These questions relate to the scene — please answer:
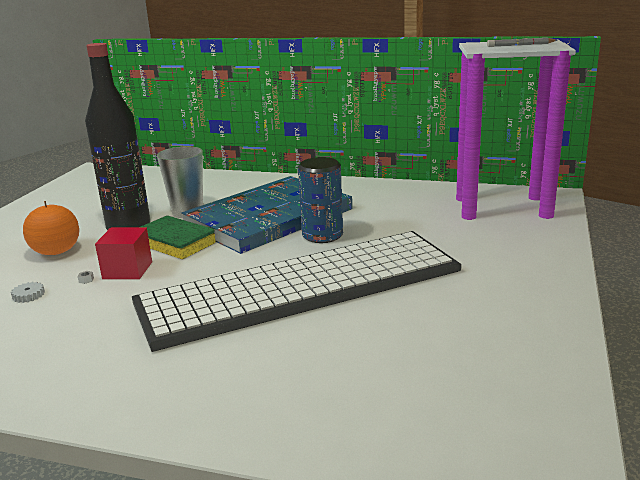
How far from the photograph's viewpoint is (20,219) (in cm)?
121.2

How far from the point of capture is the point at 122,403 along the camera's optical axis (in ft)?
2.35

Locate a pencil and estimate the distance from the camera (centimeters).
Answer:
(519, 42), 104.5 centimeters

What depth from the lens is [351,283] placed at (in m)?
0.90

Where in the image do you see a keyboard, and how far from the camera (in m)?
(286, 288), 0.896 m

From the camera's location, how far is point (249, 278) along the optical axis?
0.93 m

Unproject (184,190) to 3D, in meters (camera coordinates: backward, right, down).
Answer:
(-1.155, -0.231, -0.084)

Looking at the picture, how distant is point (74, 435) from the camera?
0.67 meters

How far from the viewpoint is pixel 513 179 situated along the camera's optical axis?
1.37 meters

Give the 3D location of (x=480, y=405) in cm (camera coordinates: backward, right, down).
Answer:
(-68.7, 16.3, 16.8)

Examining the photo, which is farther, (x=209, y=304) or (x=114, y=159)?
(x=114, y=159)

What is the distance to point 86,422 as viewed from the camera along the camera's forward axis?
2.268 feet

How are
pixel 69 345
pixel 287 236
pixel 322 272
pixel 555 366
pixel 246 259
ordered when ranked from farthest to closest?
pixel 287 236 > pixel 246 259 > pixel 322 272 > pixel 69 345 > pixel 555 366

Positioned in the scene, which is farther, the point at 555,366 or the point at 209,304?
the point at 209,304

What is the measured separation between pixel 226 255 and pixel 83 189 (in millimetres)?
464

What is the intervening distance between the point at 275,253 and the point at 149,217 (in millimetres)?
268

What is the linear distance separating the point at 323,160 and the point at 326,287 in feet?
0.78

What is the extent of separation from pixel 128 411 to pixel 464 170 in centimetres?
64.7

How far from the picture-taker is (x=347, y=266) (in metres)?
0.95
